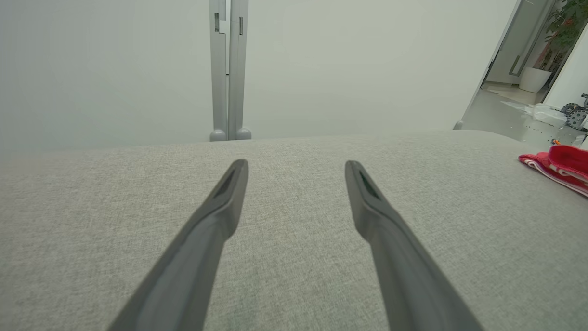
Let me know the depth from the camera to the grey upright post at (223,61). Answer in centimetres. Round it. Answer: 51 cm.
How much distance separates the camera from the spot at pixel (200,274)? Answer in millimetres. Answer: 64 mm.
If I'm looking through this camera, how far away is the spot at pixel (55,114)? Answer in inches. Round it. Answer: 17 in.
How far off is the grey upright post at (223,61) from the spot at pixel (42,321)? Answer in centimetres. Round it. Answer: 51 cm.
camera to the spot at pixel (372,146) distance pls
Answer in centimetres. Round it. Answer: 33 cm.
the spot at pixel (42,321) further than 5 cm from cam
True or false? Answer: True.
